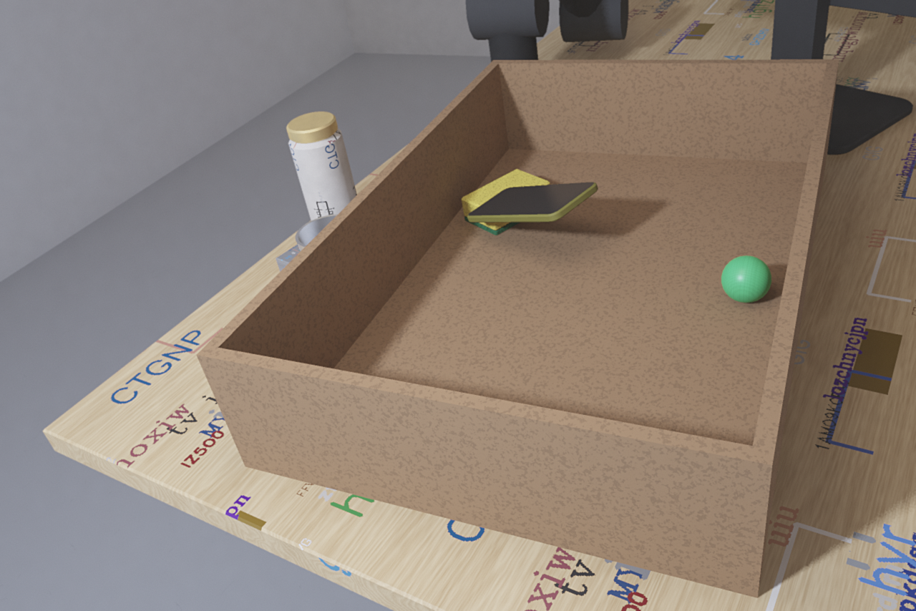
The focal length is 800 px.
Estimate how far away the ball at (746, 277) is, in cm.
69.8
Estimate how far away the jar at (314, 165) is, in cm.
87.5
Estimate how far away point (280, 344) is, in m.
0.67
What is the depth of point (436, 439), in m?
0.54
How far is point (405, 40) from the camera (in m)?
4.06
